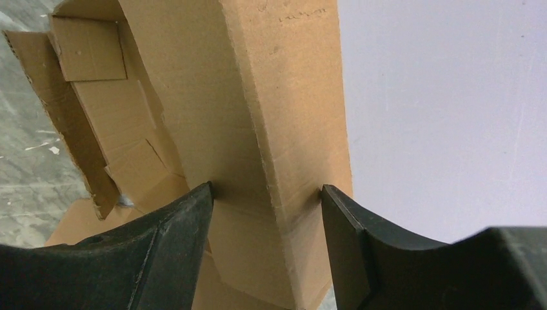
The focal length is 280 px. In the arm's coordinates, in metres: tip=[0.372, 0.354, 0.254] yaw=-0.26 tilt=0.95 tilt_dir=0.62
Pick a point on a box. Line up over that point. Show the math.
Box: at (190, 95)
Spot straight below the gripper: (267, 188)
Offset right in the picture ≈ -0.037 m
Offset up in the picture ≈ 0.048 m
Picture right, in the arm's axes = (cos(yaw), sin(yaw)) = (cos(-0.26), sin(-0.26)) = (0.966, -0.257)
Picture up, in the arm's axes = (-sin(yaw), cos(yaw)) = (0.257, 0.966)
Move = offset right × picture right + offset up × picture up = -0.037 × (0.966, -0.257) + 0.048 × (0.257, 0.966) = (-0.023, 0.056) m
Goal = tip + move = (0.372, 0.354) + (-0.023, 0.056) = (0.349, 0.410) m
Length of the move = √((-0.023)² + 0.056²) = 0.061 m
Lined up before the move (within 0.02 m)? 0.061 ≥ 0.02, so no
